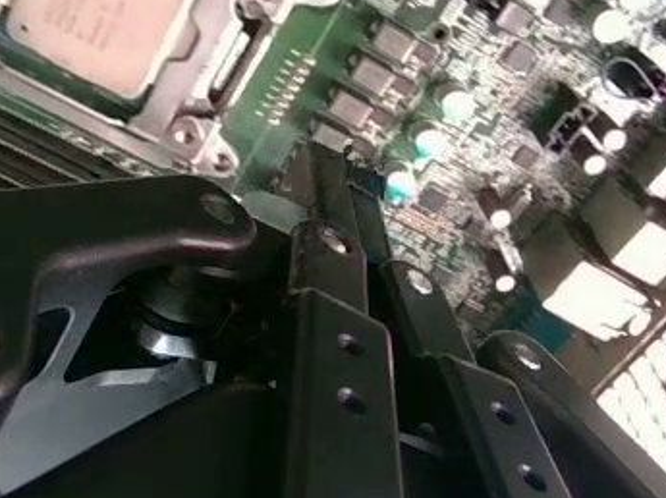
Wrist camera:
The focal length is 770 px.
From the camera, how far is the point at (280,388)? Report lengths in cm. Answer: 8.6 centimetres
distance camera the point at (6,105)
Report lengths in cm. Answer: 20.3 centimetres
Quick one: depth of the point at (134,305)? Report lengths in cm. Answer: 10.6 centimetres
